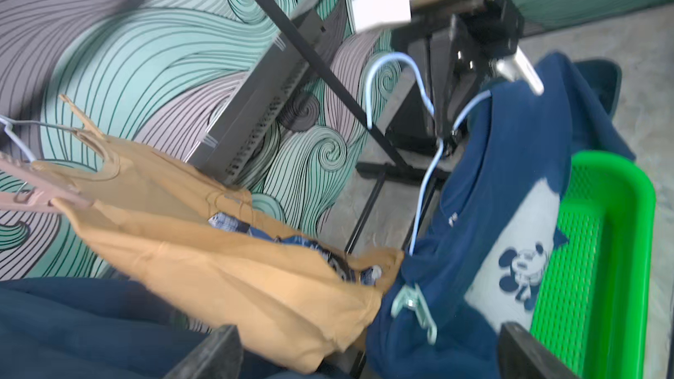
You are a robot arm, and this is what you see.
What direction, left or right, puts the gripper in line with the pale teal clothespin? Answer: Right
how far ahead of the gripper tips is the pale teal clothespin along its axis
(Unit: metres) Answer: 0.116 metres
